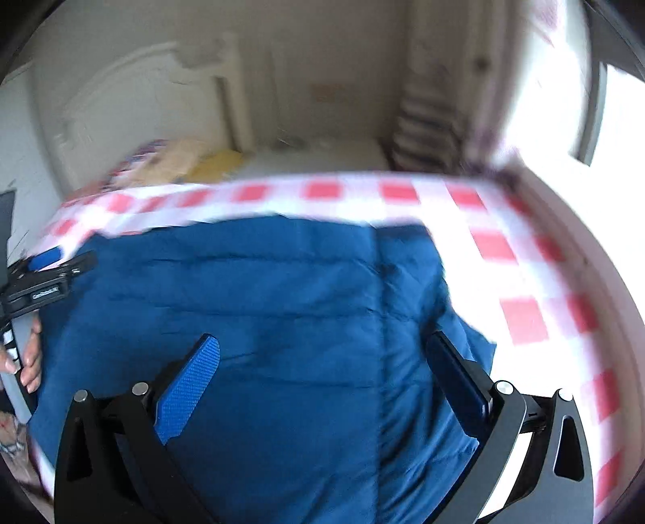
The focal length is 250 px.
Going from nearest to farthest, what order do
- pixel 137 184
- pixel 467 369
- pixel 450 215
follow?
pixel 467 369
pixel 450 215
pixel 137 184

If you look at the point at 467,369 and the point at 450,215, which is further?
the point at 450,215

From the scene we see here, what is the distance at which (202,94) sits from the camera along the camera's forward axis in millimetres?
799

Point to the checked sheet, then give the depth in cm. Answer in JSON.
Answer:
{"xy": [524, 315], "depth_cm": 18.7}

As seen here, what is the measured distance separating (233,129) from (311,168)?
0.497 m

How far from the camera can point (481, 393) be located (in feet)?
0.199

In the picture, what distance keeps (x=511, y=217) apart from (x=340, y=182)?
0.283 m

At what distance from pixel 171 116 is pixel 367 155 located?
3.068 ft

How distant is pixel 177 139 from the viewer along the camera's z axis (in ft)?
3.054

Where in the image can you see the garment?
(281, 302)

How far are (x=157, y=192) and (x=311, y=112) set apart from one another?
29.86 inches

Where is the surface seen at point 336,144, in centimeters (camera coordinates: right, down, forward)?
(4.9, -49.5, 93.7)

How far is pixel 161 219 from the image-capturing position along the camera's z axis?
352 millimetres

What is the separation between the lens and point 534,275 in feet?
0.723

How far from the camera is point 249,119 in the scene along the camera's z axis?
2.973ft

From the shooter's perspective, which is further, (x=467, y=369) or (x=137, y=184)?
(x=137, y=184)

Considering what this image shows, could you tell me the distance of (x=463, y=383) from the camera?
0.071 m

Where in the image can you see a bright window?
[564, 100]

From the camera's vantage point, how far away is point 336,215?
312 millimetres

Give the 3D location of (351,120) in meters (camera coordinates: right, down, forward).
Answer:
(0.116, -0.623, 0.938)
